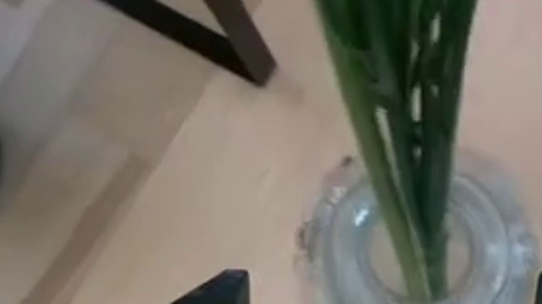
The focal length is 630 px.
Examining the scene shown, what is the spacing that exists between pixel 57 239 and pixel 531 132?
0.171 metres

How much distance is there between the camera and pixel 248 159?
22.4 cm

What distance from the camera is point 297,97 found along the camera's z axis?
226 millimetres

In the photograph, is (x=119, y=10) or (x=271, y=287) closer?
(x=271, y=287)

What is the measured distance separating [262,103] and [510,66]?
0.088 meters

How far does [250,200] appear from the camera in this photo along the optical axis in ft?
0.721

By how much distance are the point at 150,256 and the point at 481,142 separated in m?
0.121

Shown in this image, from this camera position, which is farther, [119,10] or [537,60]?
[119,10]

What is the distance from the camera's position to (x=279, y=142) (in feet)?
0.732

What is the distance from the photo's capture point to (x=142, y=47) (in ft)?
0.791

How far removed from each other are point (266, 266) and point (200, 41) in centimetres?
8.7

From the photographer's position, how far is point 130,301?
0.716 feet

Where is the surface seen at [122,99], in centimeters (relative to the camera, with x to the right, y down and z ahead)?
(-5.4, -1.9, 23.7)

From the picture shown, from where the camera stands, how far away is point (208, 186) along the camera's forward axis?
0.733 feet

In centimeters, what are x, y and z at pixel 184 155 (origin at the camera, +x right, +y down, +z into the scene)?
(-3.0, 0.2, 22.8)

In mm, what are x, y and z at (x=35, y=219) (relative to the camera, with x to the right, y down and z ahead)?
(-84, 25, 231)

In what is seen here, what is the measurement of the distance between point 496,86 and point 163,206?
124mm

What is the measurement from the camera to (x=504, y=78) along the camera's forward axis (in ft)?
0.703

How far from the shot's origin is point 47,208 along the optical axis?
0.232 metres

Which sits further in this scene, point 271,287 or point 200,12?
point 200,12

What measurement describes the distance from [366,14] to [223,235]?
0.493ft
